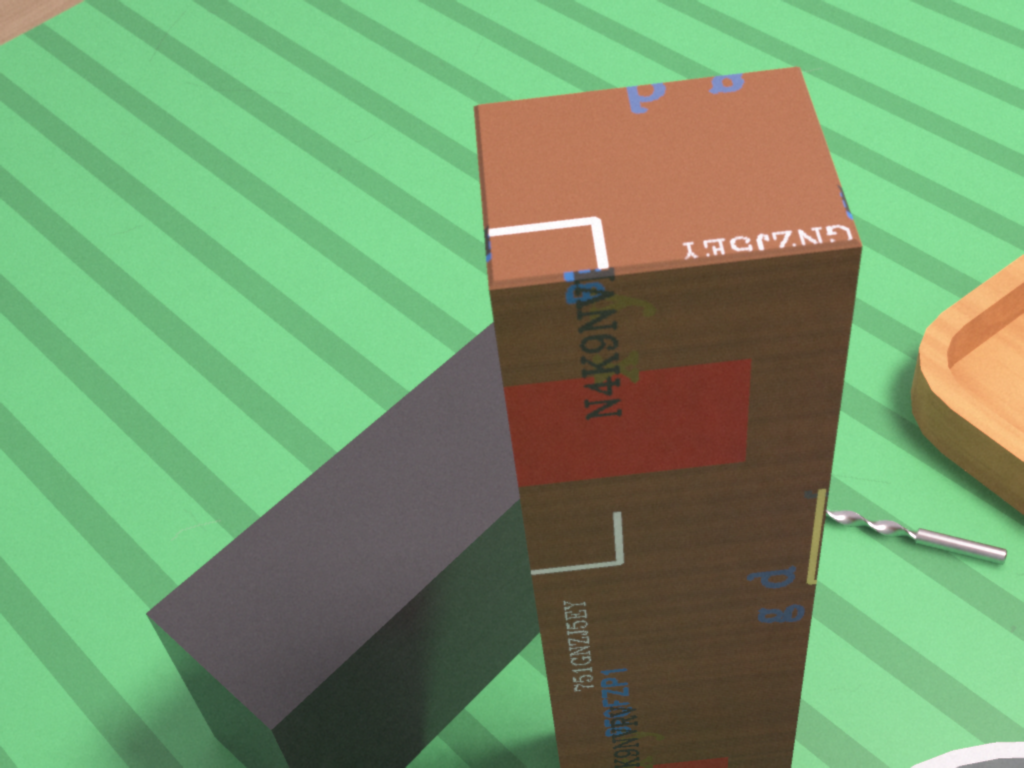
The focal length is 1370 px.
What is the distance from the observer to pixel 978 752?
0.816 ft

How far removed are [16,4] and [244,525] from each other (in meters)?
2.22

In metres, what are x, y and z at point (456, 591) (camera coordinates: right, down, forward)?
(-0.013, 0.050, 0.327)

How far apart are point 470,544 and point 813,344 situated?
0.15 m

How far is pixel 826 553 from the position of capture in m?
0.38

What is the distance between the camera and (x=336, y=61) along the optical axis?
1.833 ft

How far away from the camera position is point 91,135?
1.776 ft

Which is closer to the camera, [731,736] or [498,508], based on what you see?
[731,736]

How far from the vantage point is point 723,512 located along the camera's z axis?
0.22 m

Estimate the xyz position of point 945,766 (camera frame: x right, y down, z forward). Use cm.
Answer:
(7.9, 6.9, 24.8)

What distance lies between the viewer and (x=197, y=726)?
14.42 inches

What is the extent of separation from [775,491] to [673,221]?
2.18 inches

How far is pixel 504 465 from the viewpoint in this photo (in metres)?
0.34

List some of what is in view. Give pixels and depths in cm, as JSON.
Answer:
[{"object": "block", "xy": [367, 588], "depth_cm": 31.6}]

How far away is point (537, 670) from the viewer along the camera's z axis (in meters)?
0.37

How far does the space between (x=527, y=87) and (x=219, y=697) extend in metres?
0.30

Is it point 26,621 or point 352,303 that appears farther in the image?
point 352,303
